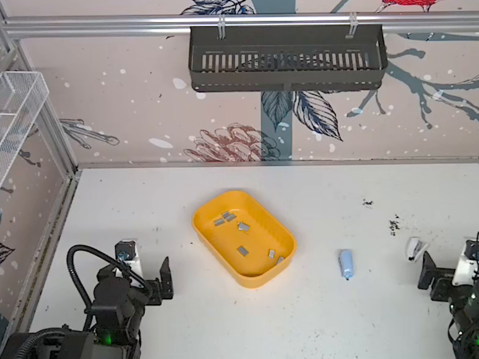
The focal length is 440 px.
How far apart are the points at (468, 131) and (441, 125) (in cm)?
7.9
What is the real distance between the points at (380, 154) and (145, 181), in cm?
66.4
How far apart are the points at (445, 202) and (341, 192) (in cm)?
26.8
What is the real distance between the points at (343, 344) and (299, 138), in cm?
56.6
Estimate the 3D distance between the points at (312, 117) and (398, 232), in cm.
37.1
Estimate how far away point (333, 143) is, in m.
1.238
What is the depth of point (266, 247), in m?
1.057
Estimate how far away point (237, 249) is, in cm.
105.5
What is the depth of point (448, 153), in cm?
126.1
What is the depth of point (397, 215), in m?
1.114
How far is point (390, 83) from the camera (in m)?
1.086
